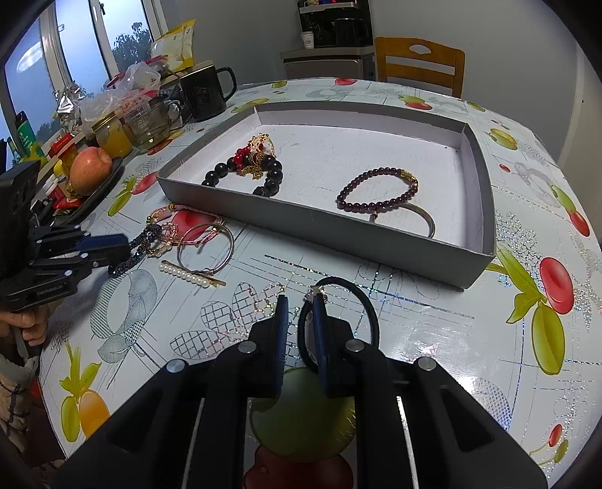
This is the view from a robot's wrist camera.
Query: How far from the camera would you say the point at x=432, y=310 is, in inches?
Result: about 4.5 inches
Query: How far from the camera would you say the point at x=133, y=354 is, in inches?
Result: about 4.8 inches
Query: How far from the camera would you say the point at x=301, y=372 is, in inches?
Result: about 4.2 inches
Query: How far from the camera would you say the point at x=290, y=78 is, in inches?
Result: about 36.5 inches
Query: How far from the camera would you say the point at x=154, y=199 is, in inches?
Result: about 9.6 inches
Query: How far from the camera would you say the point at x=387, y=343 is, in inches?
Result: about 4.3 inches
